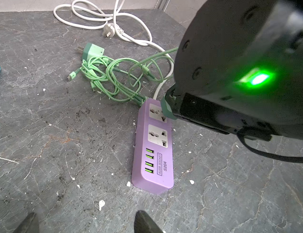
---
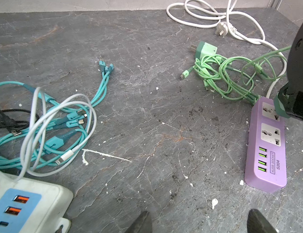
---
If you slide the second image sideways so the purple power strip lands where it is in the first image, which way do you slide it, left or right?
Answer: left
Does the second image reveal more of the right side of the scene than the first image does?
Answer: no
